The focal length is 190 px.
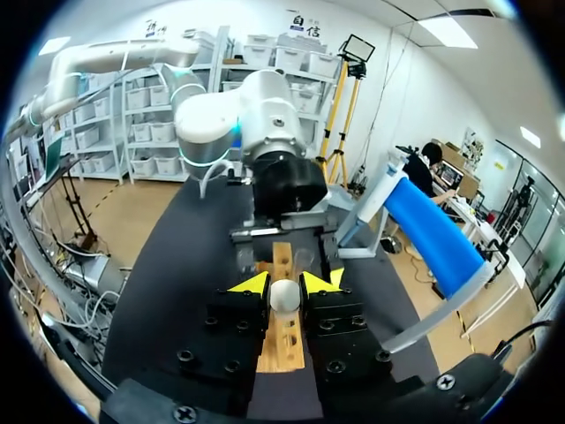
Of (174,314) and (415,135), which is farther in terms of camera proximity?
(415,135)

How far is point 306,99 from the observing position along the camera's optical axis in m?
1.550

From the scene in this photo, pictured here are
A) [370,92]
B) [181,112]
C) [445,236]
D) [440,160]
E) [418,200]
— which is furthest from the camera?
[370,92]

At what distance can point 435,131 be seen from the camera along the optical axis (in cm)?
227.1

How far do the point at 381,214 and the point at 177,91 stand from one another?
591 mm

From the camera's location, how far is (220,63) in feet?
4.140

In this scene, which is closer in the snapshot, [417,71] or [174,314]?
[174,314]

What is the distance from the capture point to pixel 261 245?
471 millimetres

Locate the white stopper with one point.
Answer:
[284, 295]

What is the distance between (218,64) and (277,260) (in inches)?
70.96

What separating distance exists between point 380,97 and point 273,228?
8.735 feet

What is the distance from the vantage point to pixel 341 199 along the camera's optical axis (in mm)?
689

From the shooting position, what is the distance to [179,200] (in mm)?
554

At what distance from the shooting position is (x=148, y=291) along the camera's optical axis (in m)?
0.284

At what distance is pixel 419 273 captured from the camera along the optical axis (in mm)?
1425

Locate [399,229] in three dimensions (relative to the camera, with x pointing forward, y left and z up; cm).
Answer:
(199.1, -140.0, -28.0)

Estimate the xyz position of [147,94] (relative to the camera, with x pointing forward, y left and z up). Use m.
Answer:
(1.332, 1.512, 1.219)

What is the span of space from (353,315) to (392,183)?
281mm
